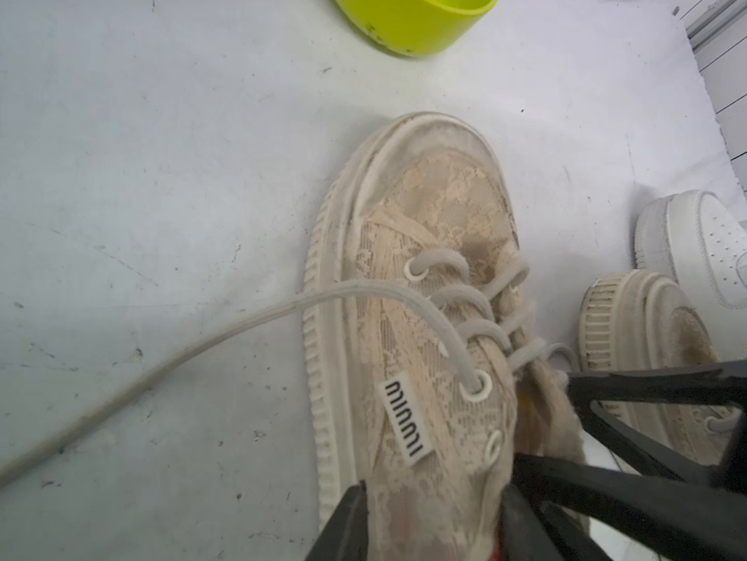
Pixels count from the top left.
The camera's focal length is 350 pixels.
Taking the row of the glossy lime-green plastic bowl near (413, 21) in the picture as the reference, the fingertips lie below it.
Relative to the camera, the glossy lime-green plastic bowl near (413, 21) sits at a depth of 18.5cm.
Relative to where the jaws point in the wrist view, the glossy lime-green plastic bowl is 12.8cm up.
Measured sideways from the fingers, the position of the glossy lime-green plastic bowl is 0.4cm left.
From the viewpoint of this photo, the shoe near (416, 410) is 10.5cm away.
